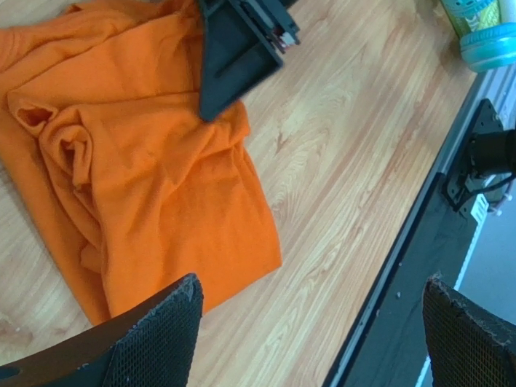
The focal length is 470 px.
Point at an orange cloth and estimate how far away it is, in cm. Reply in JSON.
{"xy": [133, 176], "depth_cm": 34.0}
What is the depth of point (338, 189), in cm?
53.2
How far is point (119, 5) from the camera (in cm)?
36.4
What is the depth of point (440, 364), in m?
0.129
